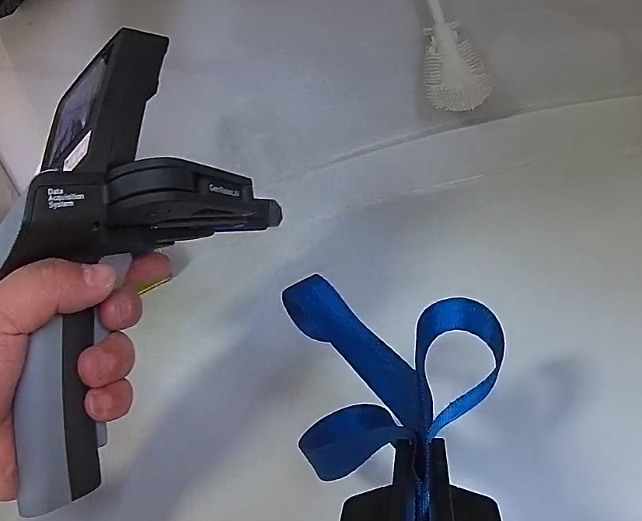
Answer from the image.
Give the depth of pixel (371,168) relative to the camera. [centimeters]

36.2

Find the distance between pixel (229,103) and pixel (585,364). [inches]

12.6

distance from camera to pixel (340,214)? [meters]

0.379

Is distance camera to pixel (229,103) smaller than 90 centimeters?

yes

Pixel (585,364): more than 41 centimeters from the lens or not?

no

